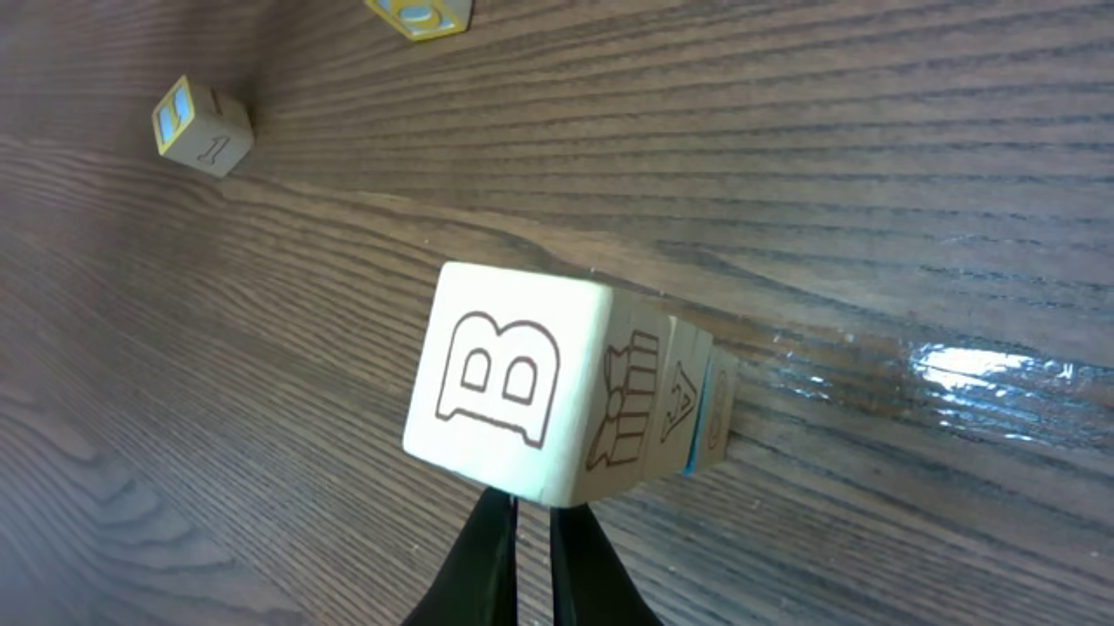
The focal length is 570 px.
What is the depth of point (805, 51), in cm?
15.6
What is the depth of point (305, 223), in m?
0.251
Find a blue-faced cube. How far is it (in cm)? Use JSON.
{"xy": [199, 119], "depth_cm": 25.9}
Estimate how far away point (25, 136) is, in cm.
43.6
